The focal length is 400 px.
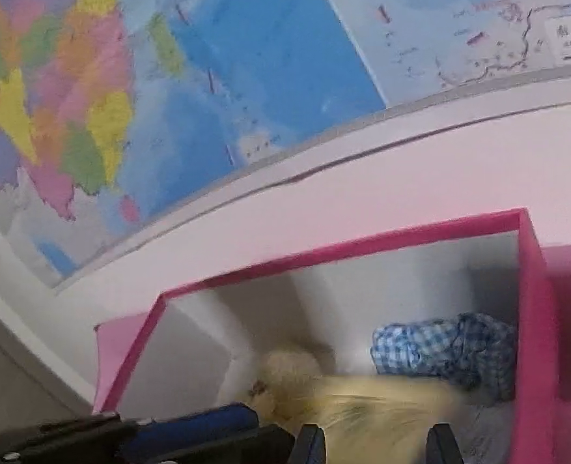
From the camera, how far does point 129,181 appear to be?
344 millimetres

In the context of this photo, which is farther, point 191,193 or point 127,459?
point 191,193

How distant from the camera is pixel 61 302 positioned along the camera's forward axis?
0.74 meters

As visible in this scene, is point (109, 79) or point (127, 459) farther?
point (109, 79)

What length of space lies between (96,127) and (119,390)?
0.22 meters

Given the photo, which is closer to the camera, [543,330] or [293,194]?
[543,330]

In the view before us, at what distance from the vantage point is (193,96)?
251mm

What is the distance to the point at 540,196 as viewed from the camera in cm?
18.0

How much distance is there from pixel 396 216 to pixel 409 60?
0.10 m

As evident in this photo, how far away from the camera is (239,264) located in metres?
0.35

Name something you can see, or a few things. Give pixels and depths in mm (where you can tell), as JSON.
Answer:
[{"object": "box", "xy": [348, 253], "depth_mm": 204}, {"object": "pack", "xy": [376, 409]}]

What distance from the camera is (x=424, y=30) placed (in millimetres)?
163

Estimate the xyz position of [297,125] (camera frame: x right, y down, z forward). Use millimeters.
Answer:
(5, -63, 231)

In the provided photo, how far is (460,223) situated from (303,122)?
110 millimetres

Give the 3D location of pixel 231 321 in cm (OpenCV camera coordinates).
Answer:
(-4.4, 6.9, 31.1)

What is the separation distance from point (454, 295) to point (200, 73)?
7.89 inches

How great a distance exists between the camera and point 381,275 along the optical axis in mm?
204

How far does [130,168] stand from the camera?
33.3 cm
